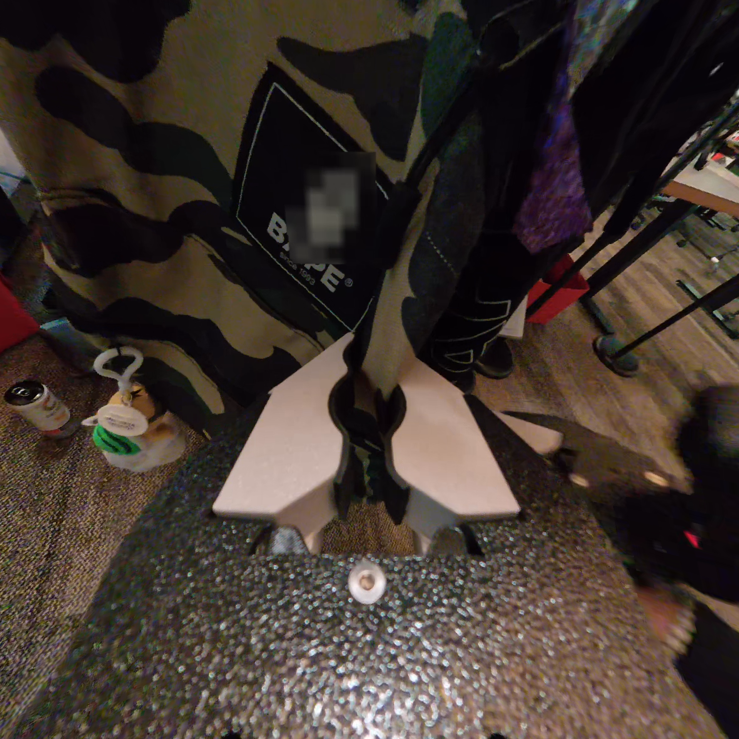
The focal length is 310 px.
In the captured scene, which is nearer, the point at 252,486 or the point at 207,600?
the point at 207,600

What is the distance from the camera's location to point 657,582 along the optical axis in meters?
0.157

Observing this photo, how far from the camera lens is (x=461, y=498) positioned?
67 millimetres

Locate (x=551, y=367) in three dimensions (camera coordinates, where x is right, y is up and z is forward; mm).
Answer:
(802, 9, 1367)

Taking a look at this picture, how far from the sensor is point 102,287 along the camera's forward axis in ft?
0.599

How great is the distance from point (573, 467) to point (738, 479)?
0.276 feet

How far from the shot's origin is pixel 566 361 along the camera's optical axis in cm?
142.3

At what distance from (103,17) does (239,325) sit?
13.4cm

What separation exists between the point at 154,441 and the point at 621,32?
56.7 centimetres

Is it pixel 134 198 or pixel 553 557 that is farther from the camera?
pixel 134 198

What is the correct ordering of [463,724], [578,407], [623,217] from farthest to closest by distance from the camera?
1. [578,407]
2. [623,217]
3. [463,724]

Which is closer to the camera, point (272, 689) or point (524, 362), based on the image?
point (272, 689)

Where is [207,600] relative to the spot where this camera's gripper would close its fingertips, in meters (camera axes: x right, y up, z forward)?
(-0.025, -0.050, -0.105)

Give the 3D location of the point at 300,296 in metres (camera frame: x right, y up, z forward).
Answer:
(-0.037, 0.040, 0.169)

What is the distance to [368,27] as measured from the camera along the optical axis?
90 mm

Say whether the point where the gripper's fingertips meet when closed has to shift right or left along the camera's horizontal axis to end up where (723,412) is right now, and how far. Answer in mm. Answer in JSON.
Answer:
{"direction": "right", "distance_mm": 134}

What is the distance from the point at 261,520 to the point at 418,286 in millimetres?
67

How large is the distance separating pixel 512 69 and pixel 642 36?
2.01 inches

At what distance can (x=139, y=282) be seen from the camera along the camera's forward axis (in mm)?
190

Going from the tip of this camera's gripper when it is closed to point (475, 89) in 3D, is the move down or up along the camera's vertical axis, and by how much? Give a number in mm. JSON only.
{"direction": "up", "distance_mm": 45}

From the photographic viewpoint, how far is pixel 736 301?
2458 mm

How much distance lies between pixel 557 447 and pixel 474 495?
17.3 cm

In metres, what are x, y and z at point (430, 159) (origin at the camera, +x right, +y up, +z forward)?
(0.014, 0.050, 0.073)

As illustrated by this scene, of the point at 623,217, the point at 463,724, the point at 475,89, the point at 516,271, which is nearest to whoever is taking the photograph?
the point at 463,724

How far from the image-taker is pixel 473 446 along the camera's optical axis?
80mm

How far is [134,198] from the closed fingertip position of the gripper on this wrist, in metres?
0.142

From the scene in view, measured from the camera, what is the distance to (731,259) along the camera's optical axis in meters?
2.994
